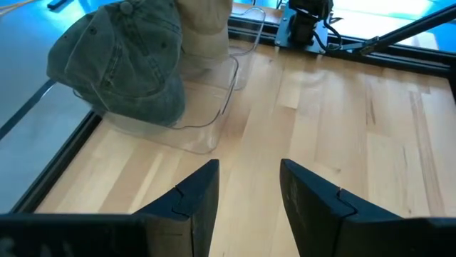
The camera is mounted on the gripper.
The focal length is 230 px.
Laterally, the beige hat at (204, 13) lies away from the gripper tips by 0.055 metres to the left.
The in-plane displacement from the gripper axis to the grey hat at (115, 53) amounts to 0.171 metres to the left and 0.048 metres up.
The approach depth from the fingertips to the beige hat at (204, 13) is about 0.344 metres.
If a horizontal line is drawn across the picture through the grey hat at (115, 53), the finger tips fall below it.
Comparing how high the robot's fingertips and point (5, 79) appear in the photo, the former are lower.
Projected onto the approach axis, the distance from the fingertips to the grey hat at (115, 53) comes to 0.239 metres.
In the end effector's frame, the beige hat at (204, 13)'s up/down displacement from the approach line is 0.110 metres up.
